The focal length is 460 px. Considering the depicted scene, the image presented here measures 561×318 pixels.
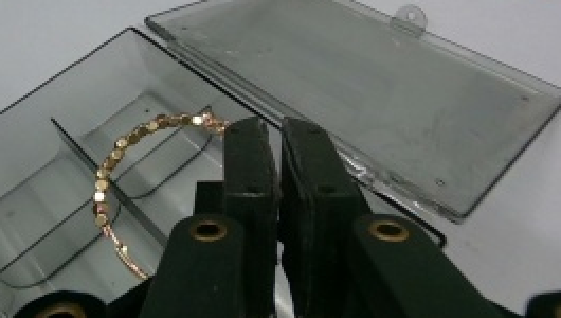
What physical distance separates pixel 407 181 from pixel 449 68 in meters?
0.11

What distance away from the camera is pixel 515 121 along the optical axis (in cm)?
23.1

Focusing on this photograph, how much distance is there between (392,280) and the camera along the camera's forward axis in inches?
2.47

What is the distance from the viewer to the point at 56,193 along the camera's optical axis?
22.6 centimetres

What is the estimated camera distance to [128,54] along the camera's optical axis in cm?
23.6

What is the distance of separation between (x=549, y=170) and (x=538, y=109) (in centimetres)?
3.4

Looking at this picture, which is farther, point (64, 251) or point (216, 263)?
point (64, 251)

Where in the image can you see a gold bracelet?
[121,168]

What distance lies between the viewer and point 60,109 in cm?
22.3

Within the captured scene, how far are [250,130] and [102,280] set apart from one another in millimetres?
129

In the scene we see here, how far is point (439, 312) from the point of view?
57 mm

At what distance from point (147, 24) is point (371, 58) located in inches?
4.92

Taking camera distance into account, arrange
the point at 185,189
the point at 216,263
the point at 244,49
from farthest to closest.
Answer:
the point at 244,49 > the point at 185,189 > the point at 216,263

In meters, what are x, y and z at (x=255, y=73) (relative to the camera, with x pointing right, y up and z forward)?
(-0.012, 0.041, 0.216)

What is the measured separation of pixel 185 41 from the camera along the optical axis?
0.22 metres

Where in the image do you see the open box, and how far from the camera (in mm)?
[28,181], 232 mm

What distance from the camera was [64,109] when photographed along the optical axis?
22.4cm

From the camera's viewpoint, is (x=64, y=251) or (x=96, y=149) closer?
(x=64, y=251)

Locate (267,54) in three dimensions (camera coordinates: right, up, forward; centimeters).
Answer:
(-0.8, 6.1, 26.5)
